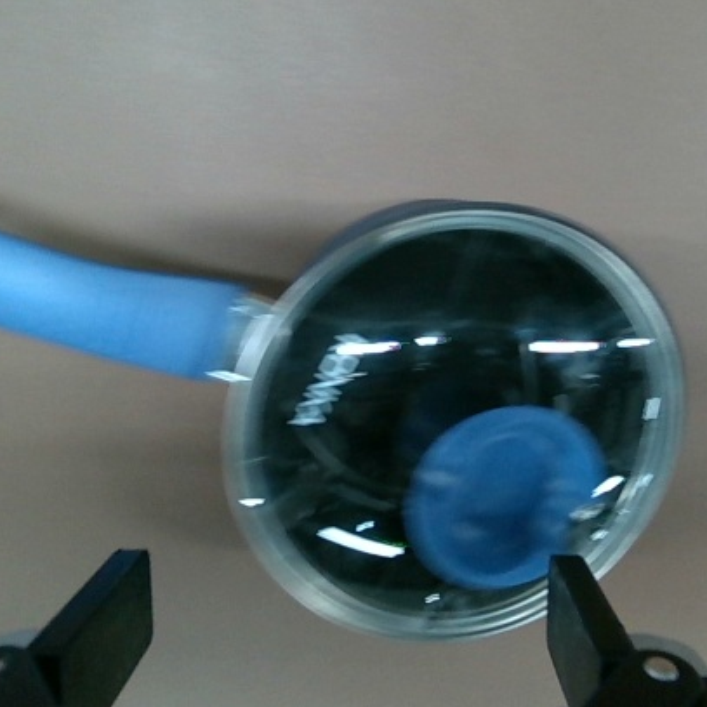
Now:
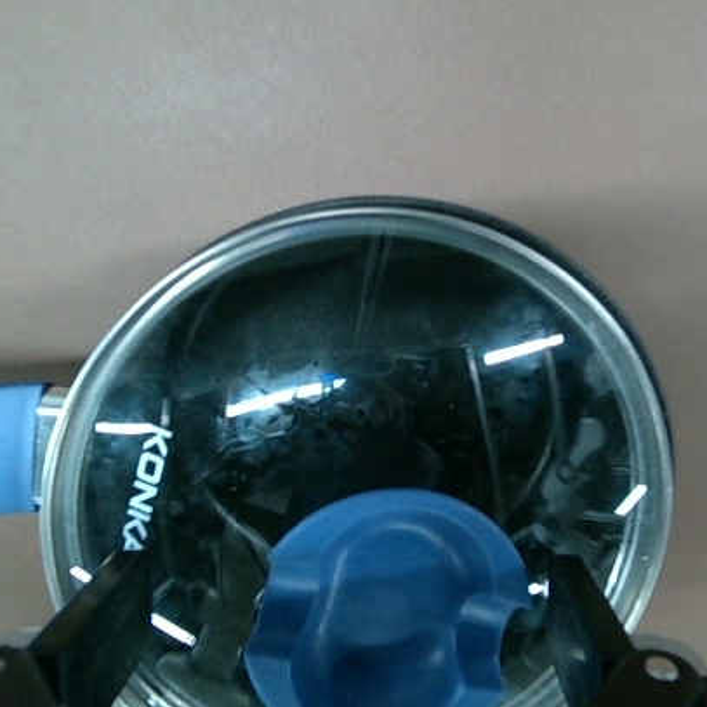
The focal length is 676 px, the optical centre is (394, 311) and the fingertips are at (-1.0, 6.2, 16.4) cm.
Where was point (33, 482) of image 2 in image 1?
[218, 359]
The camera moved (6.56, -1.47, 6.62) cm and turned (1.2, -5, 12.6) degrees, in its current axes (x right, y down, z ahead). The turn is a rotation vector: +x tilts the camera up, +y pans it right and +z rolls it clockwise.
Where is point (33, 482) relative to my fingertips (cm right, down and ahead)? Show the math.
Same point in image 1: (218, 359)
Lens distortion: small
Without the rotation = (218, 359) rotated by (-1.2, 5, -12.6) degrees = (295, 402)
Parallax in x = 295 - 33 = 262 px
Pixels from centre = 295 - 394 = -99 px
Depth = (focal length * move right - pixels from centre * move ahead) / parallax = (676 * 6.56 - (-99) * 6.62) / 262 = (4434.56 - (-655.38)) / 262 = 5089.94 / 262 = 19.4 cm
Right of the camera = (x - centre x) * depth / focal length = (33 - 394) * 19.4 / 676 = -10.4 cm
Down from the camera = (y - centre y) * depth / focal length = (482 - 311) * 19.4 / 676 = 4.9 cm
From the fingertips = (right, down, depth) - fingertips = (-10.4, 4.9, 19.4) - (-1.0, 6.2, 16.4) = (-9.4, -1.3, 3.0) cm
Between the fingers? no
